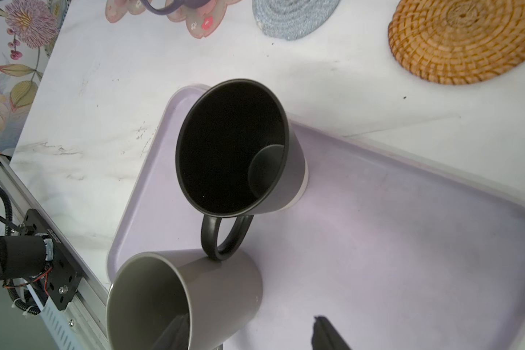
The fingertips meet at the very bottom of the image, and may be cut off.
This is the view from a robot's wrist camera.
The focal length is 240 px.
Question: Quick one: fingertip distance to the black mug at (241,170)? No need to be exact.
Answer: Approximately 0.17 m

